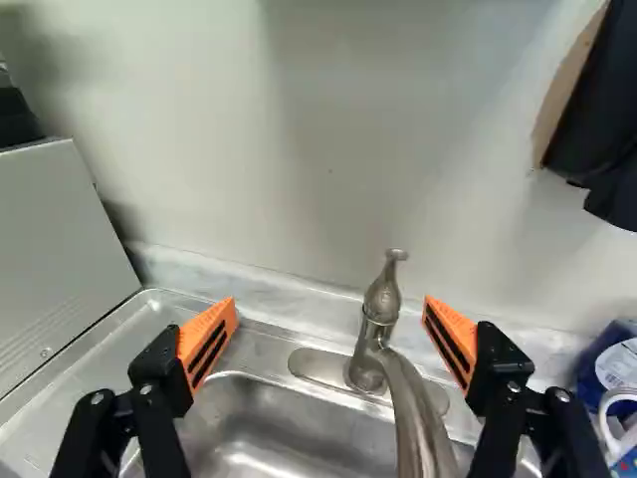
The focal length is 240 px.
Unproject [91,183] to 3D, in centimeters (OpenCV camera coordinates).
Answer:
(-38.1, -10.7, 37.7)

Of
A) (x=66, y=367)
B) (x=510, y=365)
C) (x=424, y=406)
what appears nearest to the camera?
(x=510, y=365)

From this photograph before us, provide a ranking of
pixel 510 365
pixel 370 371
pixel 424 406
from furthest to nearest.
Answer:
pixel 370 371
pixel 424 406
pixel 510 365

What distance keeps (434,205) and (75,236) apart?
551 mm

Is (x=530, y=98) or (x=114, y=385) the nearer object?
(x=530, y=98)

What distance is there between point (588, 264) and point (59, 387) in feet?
2.602

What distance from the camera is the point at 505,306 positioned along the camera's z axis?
385mm

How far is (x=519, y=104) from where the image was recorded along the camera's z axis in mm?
254

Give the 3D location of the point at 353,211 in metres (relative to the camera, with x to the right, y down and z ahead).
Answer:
(0.040, -0.059, 0.367)

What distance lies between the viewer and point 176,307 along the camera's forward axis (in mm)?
500

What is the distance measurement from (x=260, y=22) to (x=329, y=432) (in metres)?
0.588

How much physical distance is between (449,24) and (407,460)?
386mm

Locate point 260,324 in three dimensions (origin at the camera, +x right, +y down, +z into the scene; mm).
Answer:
(-136, 149, 481)

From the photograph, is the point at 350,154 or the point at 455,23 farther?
the point at 350,154

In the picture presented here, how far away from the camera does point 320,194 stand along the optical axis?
366 mm

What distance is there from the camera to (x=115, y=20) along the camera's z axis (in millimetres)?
306

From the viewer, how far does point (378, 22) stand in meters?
0.248

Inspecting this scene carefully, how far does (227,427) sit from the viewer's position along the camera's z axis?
1.432 ft

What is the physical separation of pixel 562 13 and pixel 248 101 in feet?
1.142

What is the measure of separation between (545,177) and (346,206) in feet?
0.811

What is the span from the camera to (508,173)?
0.290 metres

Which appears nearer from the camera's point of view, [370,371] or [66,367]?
[370,371]

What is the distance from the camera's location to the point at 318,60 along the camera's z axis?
0.279 m
